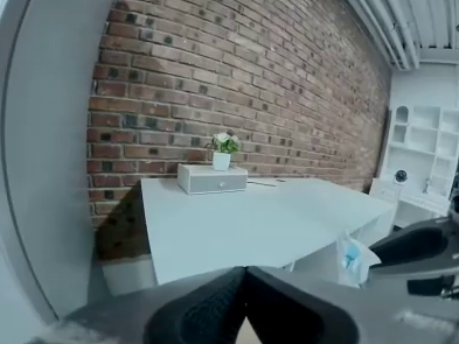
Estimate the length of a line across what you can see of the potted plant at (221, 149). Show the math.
Real span ≈ 13.4 cm
Edge pixels: (213, 164), (231, 134)
Span in pixels = sqrt((231 - 213)^2 + (164 - 134)^2) = 35 px
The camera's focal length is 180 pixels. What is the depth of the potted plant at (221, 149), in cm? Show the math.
Distance from the camera = focal length * real span / span in pixels = 180 * 13.4 / 35 = 68.9 cm
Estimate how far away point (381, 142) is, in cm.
222.4
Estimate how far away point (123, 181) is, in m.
0.62
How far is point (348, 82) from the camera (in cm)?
133.4
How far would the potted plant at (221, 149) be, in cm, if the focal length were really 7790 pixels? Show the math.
Distance from the camera = focal length * real span / span in pixels = 7790 * 13.4 / 35 = 2982.5 cm
